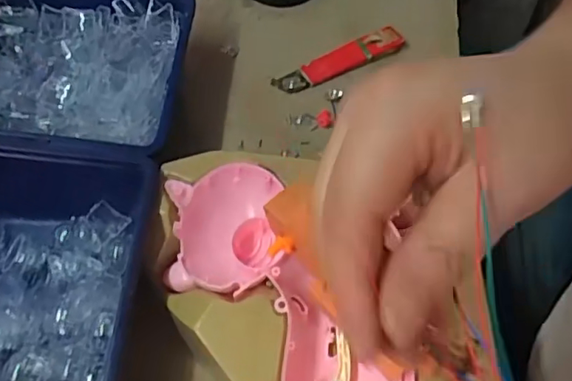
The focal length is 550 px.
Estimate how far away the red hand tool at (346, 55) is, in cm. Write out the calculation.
Opposite edges: (276, 87), (401, 34)
Real size across the line of sight ~ 10.3 cm
Size in pixels = sqrt((401 - 276)**2 + (87 - 34)**2) = 136 px
Distance from the camera = focal length * real size / size in pixels = 550 * 10.3 / 136 = 41.7 cm
